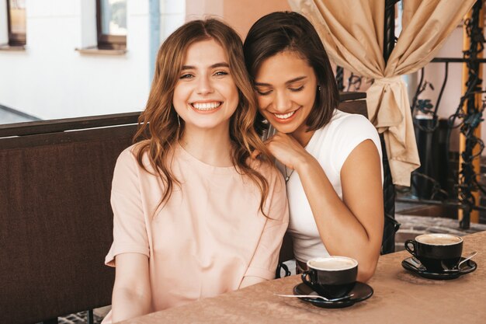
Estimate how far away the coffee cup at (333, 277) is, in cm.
143.0
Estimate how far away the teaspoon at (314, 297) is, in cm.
144.4
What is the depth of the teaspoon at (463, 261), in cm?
163.4
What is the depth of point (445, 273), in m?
1.603
